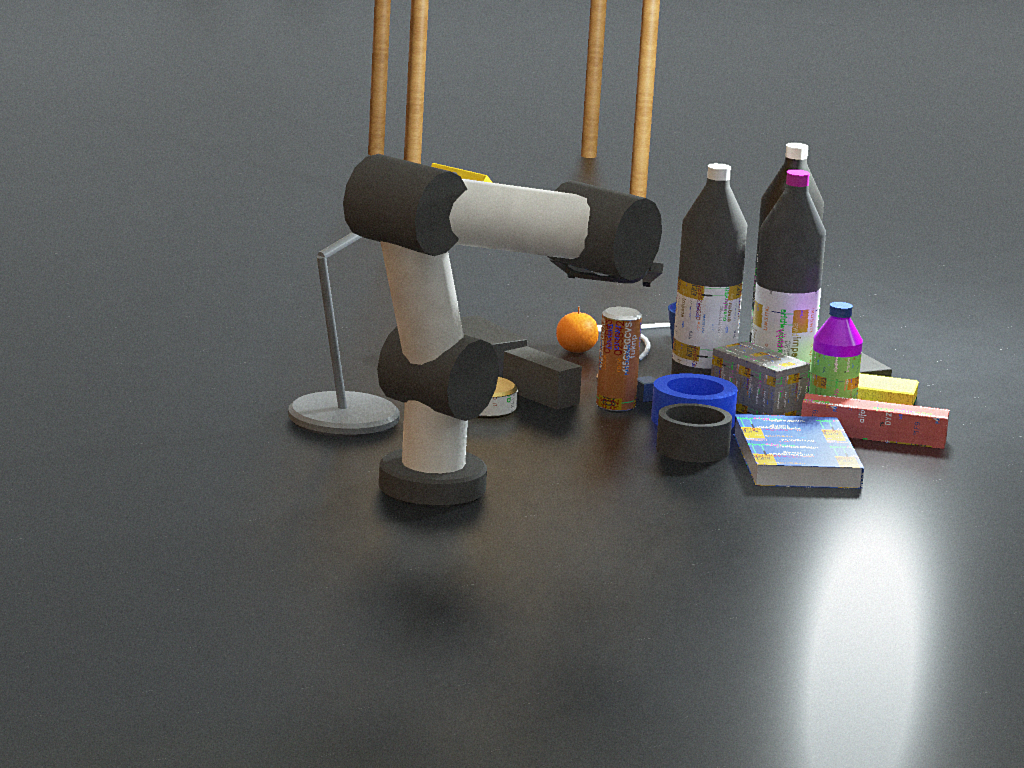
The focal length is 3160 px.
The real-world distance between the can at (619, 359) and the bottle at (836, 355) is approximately 0.3 m.
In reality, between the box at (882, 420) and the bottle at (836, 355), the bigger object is the box.
